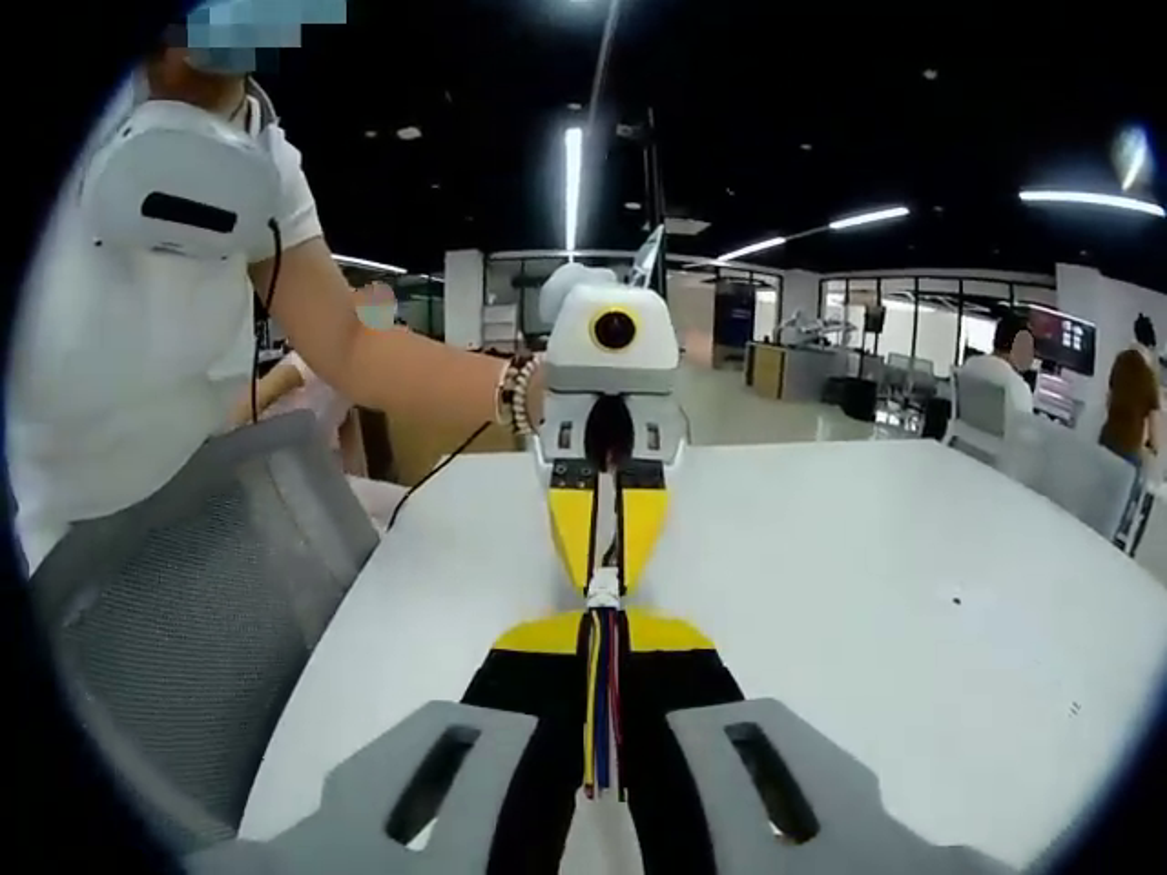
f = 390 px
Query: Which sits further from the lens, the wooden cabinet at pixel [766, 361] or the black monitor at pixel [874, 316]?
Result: The wooden cabinet.
